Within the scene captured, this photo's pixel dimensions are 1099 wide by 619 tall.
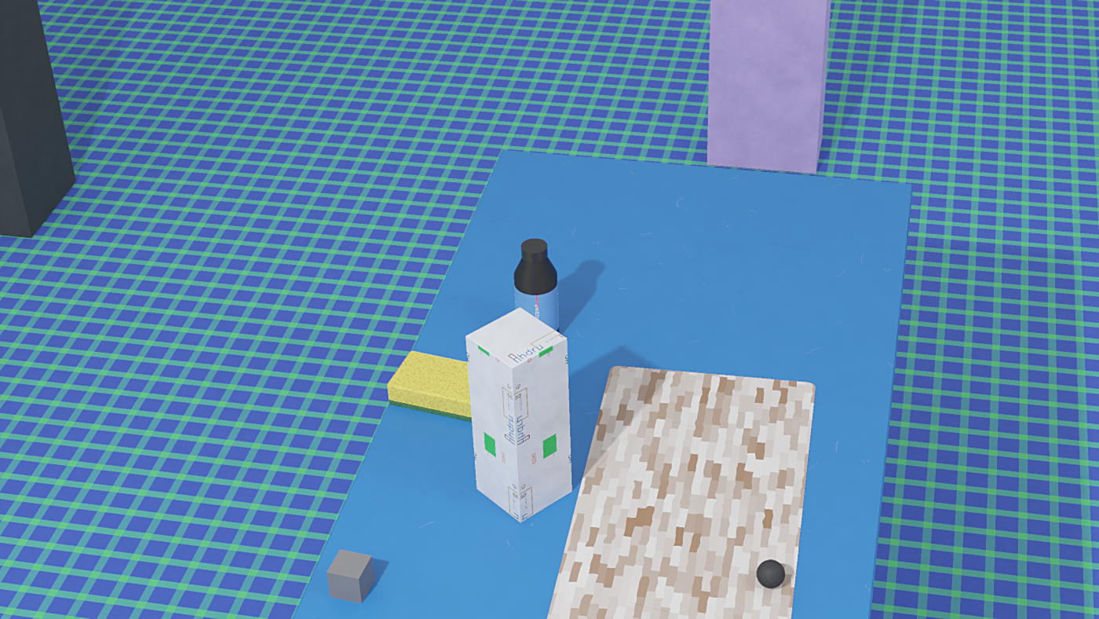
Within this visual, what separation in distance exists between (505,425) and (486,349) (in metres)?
0.085

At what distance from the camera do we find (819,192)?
236.4 cm

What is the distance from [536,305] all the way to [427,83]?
1.897 m

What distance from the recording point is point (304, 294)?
3283mm

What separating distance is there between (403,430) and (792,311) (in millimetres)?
490

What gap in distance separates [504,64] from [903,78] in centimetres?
84.9

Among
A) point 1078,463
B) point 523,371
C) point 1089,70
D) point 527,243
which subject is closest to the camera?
point 523,371

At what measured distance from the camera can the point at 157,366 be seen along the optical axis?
3.124 meters

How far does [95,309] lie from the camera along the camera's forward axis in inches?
128.53

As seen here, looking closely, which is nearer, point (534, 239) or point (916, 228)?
point (534, 239)

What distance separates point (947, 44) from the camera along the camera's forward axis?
3965 mm

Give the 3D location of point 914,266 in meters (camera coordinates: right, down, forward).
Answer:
(0.655, -0.077, 3.292)

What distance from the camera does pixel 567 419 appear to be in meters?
1.852

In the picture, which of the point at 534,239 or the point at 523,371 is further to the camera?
the point at 534,239

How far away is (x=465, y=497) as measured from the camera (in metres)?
1.909

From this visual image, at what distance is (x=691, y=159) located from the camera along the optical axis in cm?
361.5

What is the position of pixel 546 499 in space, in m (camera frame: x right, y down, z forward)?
(-0.003, 0.195, 1.887)
